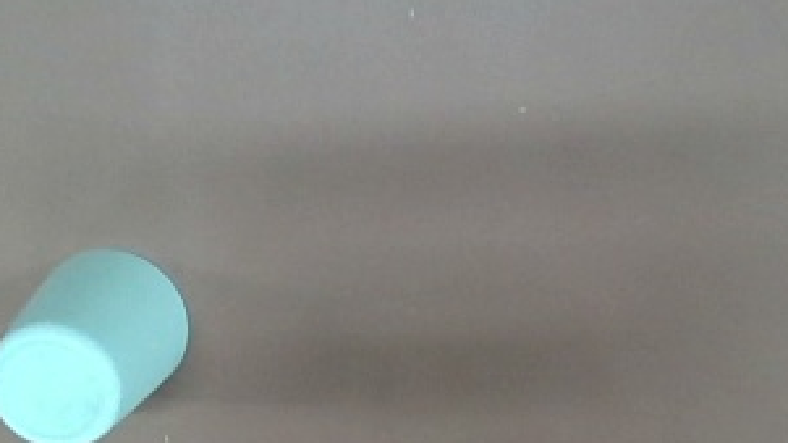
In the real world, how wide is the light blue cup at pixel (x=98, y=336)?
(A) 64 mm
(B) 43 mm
A
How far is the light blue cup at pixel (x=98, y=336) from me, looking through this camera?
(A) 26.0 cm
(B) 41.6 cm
B
